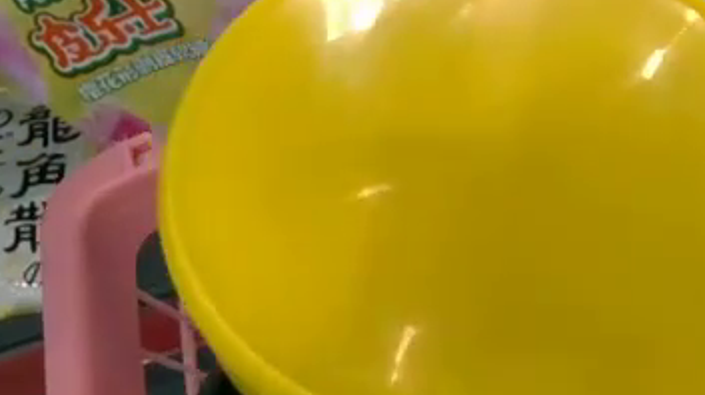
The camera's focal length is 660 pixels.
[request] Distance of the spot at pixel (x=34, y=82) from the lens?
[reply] 0.364 metres
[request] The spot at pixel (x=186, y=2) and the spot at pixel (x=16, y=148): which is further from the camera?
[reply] the spot at pixel (x=16, y=148)
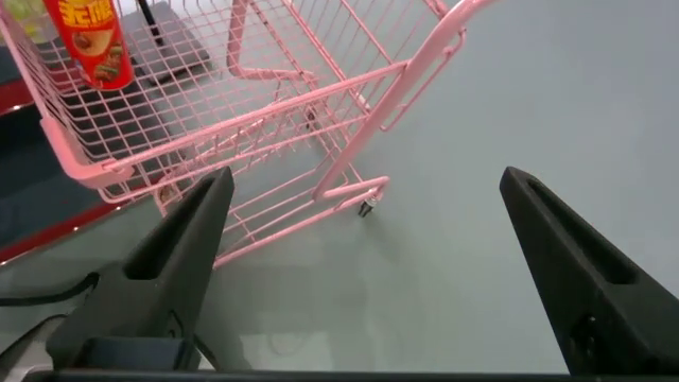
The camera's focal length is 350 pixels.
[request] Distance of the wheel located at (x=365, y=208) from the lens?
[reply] 1.076 metres
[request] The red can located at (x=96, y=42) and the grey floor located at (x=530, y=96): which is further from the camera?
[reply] the grey floor
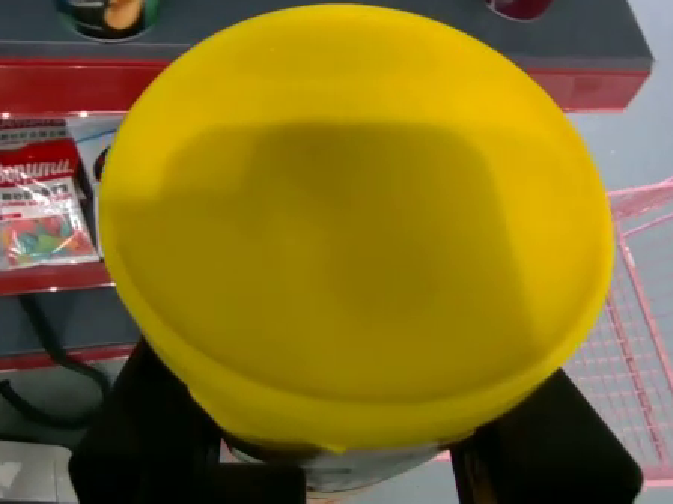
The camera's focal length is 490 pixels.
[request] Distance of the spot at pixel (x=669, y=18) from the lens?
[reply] 2.048 metres
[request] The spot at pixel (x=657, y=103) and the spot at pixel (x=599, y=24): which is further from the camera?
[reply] the spot at pixel (x=657, y=103)
